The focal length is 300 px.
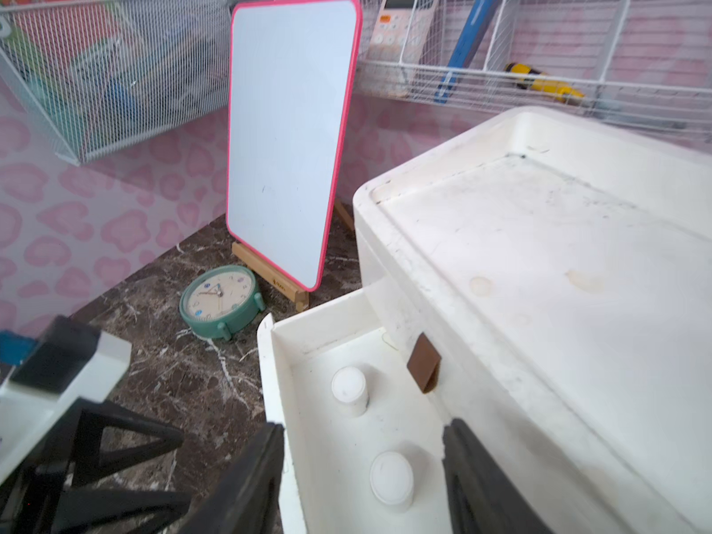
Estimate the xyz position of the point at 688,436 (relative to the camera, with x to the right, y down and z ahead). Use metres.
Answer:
(0.130, 0.062, 0.115)

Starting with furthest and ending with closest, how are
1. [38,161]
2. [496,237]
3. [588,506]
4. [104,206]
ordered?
[104,206]
[38,161]
[496,237]
[588,506]

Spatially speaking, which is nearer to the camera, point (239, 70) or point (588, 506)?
point (588, 506)

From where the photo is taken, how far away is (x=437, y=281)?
6.84 inches

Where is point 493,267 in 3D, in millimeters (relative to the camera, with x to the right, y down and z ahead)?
(87, 0, 189)

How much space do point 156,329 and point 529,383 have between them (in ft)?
1.83

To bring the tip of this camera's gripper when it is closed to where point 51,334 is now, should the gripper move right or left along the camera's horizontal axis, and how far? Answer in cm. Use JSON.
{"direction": "left", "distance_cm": 17.5}

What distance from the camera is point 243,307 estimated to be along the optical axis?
18.63 inches

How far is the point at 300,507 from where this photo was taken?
193 mm

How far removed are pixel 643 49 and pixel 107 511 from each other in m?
0.66

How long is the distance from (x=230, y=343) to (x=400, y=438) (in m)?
0.31

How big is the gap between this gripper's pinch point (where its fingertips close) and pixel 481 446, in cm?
3.6

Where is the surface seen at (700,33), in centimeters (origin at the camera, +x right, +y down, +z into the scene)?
(39.2, -24.8, 33.6)

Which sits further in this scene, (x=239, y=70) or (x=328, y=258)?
(x=328, y=258)

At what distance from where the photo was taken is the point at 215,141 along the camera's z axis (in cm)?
72.6

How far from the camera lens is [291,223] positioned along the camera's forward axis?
0.46 metres

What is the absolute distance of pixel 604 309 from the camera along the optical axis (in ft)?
0.52

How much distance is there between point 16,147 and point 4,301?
24.2 cm

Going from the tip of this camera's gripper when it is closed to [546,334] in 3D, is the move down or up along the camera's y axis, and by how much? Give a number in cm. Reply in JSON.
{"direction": "up", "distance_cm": 1.8}

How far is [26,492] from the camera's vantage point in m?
0.17

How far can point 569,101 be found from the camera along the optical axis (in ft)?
1.07

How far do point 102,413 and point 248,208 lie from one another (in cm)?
37.0

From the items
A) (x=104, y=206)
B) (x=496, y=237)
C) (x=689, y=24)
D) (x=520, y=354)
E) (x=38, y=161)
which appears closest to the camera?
(x=520, y=354)

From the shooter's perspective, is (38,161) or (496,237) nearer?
(496,237)

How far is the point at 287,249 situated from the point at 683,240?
1.405ft

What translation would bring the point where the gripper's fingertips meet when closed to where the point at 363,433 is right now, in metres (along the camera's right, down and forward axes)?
(0.005, 0.093, 0.182)

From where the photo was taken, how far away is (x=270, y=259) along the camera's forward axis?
20.18 inches
